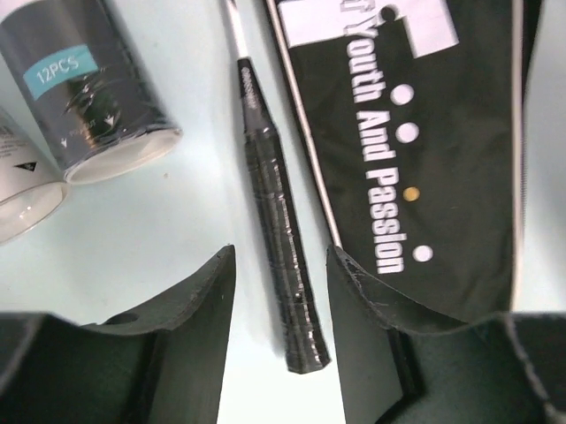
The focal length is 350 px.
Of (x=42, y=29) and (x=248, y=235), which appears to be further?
(x=248, y=235)

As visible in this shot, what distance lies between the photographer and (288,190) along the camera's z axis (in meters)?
0.225

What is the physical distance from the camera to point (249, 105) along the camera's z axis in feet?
0.724

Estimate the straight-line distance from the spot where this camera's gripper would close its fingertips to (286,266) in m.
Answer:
0.076

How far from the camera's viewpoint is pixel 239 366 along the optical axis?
0.248 m

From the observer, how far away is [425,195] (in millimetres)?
223

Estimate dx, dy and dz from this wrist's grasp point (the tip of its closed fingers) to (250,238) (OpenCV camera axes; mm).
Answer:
(-23, -1, 94)

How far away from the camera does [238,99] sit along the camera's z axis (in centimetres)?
23.7

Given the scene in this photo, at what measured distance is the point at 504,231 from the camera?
8.72 inches

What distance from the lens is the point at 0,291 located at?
0.229 metres

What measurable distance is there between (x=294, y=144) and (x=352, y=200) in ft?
0.185

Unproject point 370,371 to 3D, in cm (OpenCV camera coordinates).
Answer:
(1.9, 3.5, 7.7)

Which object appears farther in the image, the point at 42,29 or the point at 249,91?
the point at 249,91

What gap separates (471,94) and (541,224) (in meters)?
0.123

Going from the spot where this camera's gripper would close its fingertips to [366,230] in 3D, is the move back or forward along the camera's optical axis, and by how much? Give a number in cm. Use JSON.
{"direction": "forward", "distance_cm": 7.7}

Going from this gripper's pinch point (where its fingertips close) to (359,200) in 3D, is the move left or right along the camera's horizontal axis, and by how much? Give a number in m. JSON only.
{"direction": "right", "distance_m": 0.050}

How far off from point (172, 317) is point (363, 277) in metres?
0.058

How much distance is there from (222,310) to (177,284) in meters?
0.021

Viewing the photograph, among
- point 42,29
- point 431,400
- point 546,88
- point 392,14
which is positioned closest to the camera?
point 431,400

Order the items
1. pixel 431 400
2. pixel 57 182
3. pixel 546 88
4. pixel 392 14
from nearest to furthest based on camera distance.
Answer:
1. pixel 431 400
2. pixel 57 182
3. pixel 392 14
4. pixel 546 88

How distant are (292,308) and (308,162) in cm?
9.8

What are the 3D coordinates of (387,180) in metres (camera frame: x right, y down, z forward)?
(0.066, -0.022, 0.223)

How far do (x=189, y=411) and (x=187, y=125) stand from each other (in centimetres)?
19.4

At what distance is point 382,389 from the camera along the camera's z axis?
68mm

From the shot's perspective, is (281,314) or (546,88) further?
(546,88)

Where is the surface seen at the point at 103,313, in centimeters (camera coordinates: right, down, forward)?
(-12.6, 6.8, 23.7)

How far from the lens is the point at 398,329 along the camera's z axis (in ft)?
0.211
